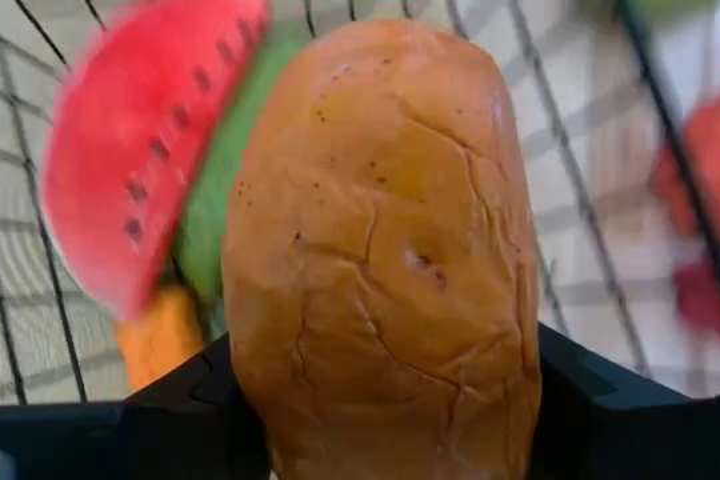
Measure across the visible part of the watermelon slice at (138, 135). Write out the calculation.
Real size ≈ 6.4 cm
Edge pixels: (57, 101), (200, 162)
Apparent size = √((200 - 57)² + (162 - 101)²) = 155 px
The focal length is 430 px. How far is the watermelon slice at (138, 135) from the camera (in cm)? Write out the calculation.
Depth = focal length · real size / apparent size = 430 · 6.4 / 155 = 17.8 cm
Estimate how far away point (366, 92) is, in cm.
6.5
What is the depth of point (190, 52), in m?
0.177
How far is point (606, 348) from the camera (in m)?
0.242
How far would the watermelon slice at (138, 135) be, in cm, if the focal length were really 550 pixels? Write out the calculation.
Depth = focal length · real size / apparent size = 550 · 6.4 / 155 = 22.7 cm
